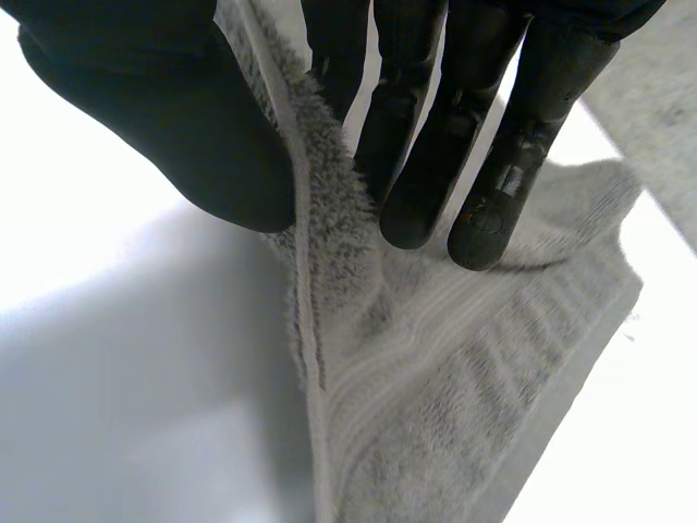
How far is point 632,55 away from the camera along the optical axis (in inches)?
21.86

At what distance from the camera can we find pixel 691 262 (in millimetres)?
543

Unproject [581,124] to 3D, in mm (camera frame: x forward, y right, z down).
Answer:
(574, 319, -180)

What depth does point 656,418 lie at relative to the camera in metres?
0.392

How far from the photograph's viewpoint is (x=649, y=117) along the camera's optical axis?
56.1cm

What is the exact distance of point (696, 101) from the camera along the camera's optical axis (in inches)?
20.64

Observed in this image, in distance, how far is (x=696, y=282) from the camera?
527mm

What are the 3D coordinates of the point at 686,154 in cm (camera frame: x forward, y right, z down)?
(54.5, 43.8, -13.3)

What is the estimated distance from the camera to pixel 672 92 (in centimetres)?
53.8

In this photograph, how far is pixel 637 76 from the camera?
1.828ft

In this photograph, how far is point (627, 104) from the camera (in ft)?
1.879
